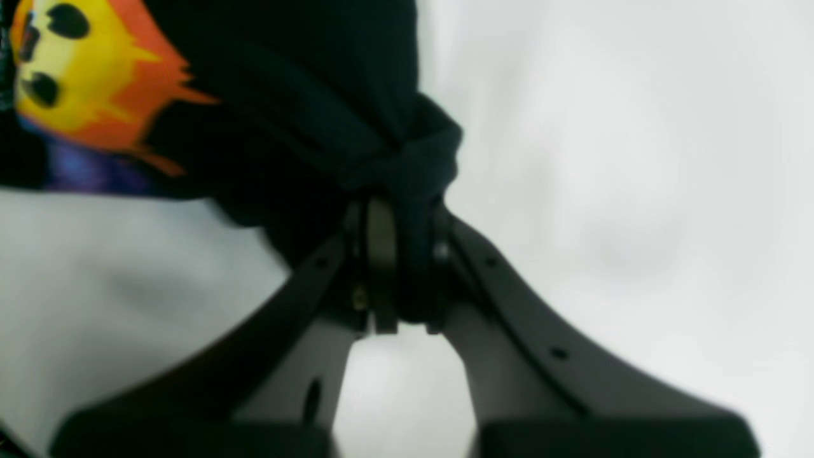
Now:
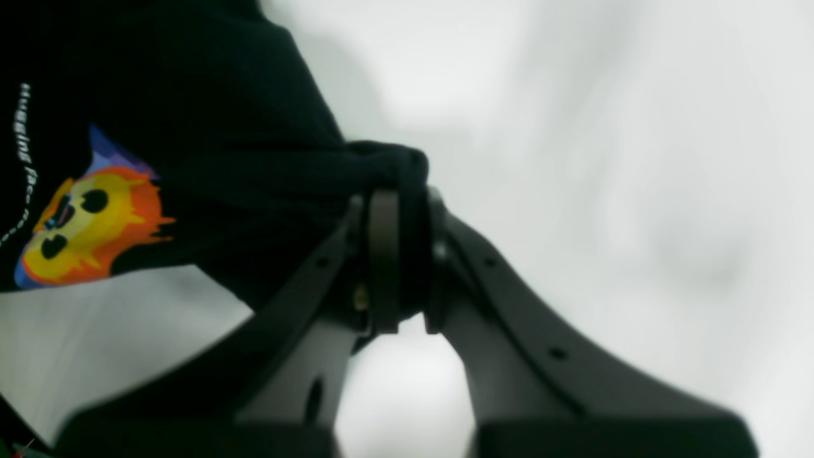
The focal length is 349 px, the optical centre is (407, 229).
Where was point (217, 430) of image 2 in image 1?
on the gripper
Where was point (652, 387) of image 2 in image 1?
on the gripper
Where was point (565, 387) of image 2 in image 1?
on the gripper
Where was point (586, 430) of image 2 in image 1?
on the gripper
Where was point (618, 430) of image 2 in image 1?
on the gripper
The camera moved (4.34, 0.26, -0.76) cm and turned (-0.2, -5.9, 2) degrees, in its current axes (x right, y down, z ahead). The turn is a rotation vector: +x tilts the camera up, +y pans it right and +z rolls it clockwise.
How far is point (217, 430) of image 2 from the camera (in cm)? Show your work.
Match in image 1: it moves with the camera, so can't triangulate
Depth ≈ 3.9 cm
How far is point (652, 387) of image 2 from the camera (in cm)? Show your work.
Match in image 1: it moves with the camera, so can't triangulate
Depth ≈ 5.1 cm
